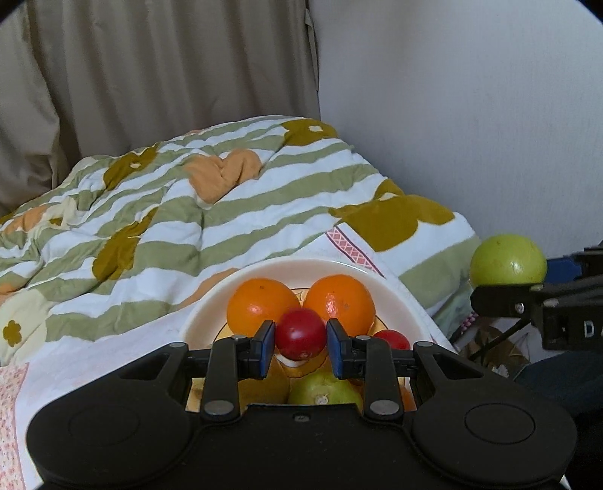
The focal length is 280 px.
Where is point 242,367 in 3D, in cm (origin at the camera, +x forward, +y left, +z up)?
(10.5, 2.3, -4.1)

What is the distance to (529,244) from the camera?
0.133 meters

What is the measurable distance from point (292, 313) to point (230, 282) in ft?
0.338

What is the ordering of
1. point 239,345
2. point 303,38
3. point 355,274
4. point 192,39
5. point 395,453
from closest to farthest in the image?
1. point 395,453
2. point 239,345
3. point 355,274
4. point 192,39
5. point 303,38

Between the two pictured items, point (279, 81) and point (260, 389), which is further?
point (279, 81)

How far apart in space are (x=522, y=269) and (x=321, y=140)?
819mm

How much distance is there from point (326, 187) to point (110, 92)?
3.300ft

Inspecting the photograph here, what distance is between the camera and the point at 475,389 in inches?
2.42

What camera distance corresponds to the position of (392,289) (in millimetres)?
229

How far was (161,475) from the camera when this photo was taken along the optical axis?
36 millimetres

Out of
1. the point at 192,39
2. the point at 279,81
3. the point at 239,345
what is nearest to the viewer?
the point at 239,345

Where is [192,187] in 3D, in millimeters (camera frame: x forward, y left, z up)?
(641, 270, 185)

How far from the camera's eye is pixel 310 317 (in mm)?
148

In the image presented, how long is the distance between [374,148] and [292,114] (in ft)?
1.766

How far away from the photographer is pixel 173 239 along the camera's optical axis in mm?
541

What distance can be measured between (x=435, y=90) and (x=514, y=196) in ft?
1.116

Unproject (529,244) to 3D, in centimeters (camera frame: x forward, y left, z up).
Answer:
(13.3, -14.2, 1.2)

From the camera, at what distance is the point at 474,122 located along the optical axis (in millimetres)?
524

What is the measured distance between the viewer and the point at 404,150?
0.802 metres

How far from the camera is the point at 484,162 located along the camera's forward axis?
55.0cm

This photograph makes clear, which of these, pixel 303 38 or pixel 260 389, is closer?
pixel 260 389

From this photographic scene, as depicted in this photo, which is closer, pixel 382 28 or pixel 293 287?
pixel 293 287

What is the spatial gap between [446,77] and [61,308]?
107.7 centimetres
